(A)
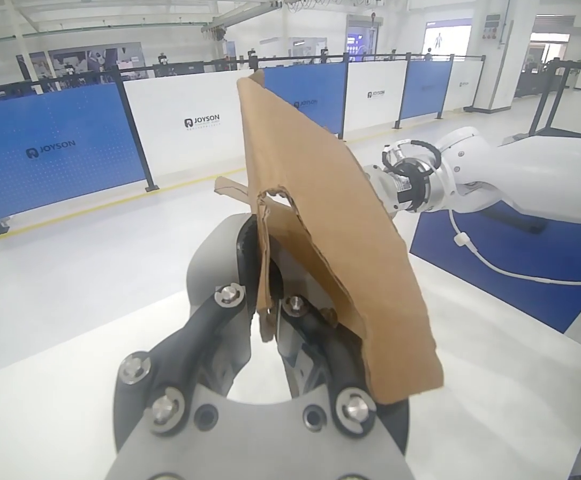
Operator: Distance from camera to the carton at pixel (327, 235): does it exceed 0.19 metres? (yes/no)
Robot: No
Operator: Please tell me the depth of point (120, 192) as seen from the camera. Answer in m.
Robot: 2.72 metres
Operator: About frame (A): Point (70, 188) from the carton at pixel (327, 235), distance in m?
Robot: 3.21 metres
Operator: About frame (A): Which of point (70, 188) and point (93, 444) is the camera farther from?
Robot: Point (70, 188)
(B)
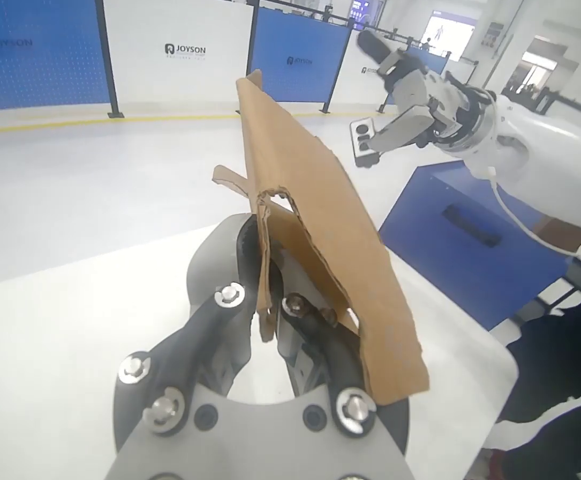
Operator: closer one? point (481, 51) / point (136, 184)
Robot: Point (136, 184)
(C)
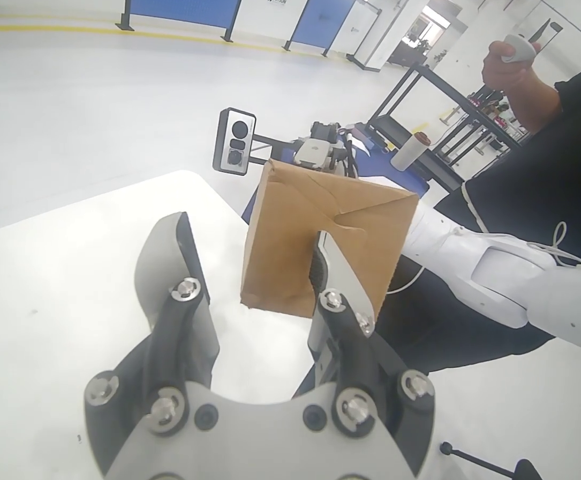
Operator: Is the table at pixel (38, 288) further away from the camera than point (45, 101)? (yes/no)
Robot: No
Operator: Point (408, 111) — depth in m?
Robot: 4.77 metres
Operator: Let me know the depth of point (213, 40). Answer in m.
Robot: 3.20 metres
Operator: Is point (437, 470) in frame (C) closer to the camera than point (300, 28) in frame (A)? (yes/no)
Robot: Yes
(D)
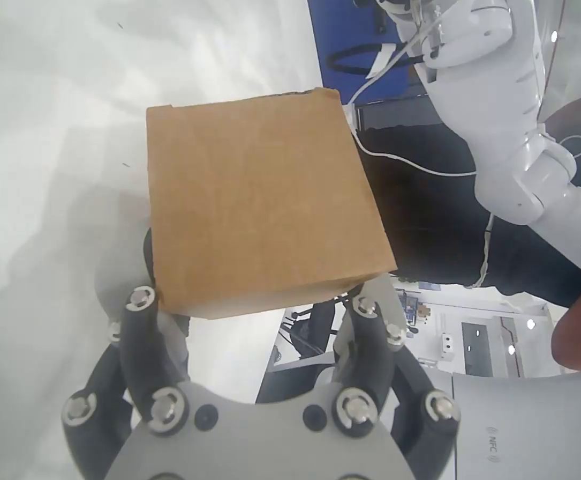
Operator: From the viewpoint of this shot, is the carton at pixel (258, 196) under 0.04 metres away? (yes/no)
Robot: No
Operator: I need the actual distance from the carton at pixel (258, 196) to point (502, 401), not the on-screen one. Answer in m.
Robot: 0.44 metres
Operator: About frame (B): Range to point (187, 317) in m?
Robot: 0.40 metres
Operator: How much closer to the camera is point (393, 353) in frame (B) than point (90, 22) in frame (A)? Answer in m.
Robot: 3.63 metres
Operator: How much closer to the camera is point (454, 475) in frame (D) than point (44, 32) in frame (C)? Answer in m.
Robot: 1.50 metres
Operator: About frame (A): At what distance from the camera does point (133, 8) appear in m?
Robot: 4.02 metres
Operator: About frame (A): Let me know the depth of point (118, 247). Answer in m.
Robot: 1.91 metres
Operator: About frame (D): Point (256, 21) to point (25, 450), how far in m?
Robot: 0.38 metres
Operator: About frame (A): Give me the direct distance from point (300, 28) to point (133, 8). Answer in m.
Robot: 3.24 metres
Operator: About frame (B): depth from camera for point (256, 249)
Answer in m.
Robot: 0.11 metres
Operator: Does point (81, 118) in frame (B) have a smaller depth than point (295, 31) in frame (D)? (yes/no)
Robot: No
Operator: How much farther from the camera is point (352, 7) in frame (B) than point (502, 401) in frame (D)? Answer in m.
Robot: 4.62 metres
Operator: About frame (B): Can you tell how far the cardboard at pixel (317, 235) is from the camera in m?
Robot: 0.08 metres
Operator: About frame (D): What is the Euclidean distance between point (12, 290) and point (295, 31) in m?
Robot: 0.44 metres
